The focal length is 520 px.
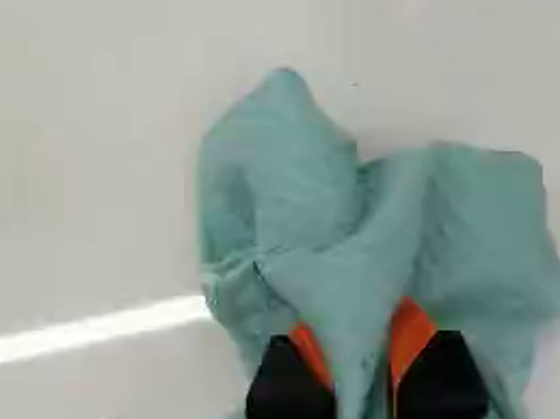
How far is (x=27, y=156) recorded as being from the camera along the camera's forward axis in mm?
276

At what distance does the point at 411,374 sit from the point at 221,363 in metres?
0.121

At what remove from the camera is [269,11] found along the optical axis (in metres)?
0.283

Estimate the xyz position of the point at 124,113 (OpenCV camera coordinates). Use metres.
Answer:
(-0.076, -0.048, 0.276)

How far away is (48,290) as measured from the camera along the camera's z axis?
253 millimetres

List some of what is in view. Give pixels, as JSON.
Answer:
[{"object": "towel", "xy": [489, 240]}]

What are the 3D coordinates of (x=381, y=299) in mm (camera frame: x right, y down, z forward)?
(29, 26, 143)

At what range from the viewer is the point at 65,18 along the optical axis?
0.982 feet

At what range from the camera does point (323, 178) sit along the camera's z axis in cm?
16.5

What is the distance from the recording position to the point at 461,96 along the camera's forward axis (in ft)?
0.829

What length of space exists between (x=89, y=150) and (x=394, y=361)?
196mm

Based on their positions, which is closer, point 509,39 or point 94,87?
point 509,39

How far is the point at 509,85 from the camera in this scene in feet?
0.822

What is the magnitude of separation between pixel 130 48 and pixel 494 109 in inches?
7.48

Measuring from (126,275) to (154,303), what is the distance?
1.9 cm

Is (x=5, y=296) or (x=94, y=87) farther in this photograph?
(x=94, y=87)

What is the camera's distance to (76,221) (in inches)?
10.30
